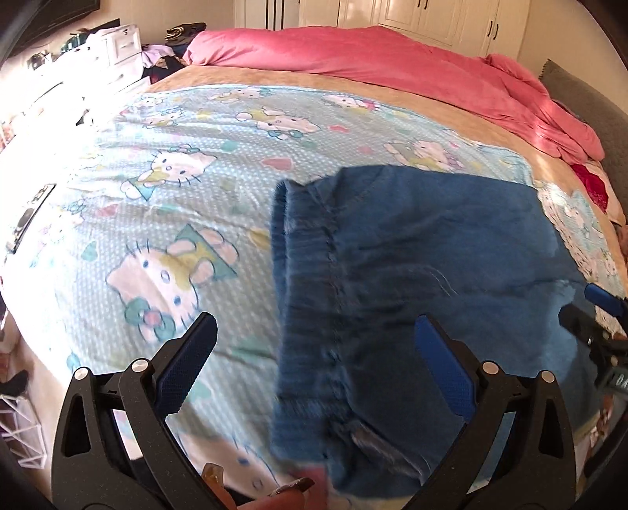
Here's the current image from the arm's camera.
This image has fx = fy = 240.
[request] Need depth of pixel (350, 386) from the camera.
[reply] 116 millimeters
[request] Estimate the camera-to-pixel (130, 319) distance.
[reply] 142 millimeters
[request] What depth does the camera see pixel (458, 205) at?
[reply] 238 millimeters
